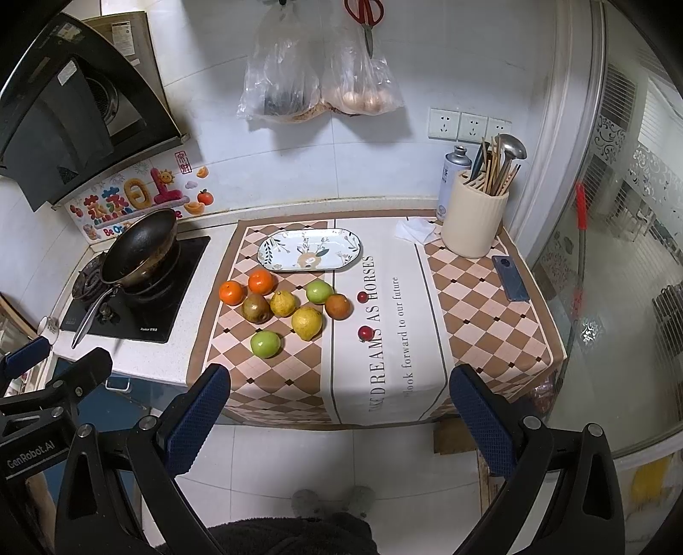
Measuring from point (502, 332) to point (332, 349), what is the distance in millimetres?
393

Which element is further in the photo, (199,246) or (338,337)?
(199,246)

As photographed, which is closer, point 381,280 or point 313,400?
point 313,400

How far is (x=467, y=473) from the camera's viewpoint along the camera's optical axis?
0.920 m

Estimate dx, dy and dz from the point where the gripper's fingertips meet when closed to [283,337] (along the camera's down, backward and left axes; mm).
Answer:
(69, -436, 126)

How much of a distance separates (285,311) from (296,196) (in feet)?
1.368

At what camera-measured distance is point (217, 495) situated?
0.897m

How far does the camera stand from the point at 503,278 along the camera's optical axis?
61.3cm

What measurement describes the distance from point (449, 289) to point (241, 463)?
3.948 feet

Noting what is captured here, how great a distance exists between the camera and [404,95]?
0.534 metres

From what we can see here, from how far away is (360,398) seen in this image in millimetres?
497

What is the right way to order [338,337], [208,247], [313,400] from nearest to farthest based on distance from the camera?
[313,400] < [338,337] < [208,247]

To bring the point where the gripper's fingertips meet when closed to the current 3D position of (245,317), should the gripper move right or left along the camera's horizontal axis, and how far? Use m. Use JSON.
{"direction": "left", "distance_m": 0.213}

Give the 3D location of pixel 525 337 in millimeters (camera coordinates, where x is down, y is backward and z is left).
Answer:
(112, -508, -441)

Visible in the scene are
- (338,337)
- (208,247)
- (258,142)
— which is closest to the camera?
(338,337)

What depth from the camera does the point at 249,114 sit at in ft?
1.515

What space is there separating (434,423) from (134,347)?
4.174 ft

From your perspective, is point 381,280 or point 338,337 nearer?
point 338,337

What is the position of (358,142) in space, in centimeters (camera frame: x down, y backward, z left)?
(-41.3, -65.7, -5.3)

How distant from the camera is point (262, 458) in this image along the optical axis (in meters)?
1.041

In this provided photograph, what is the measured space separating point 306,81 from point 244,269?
1.707 feet

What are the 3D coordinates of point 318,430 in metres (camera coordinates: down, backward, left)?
(0.445, -0.752, 0.067)

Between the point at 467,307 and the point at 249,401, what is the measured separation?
0.548m

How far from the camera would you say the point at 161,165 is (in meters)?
0.649

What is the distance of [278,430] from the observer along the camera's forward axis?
113.2cm

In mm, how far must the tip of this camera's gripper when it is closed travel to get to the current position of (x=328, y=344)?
426

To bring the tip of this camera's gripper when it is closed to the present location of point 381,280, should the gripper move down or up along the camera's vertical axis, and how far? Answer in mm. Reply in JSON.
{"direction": "up", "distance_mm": 59}
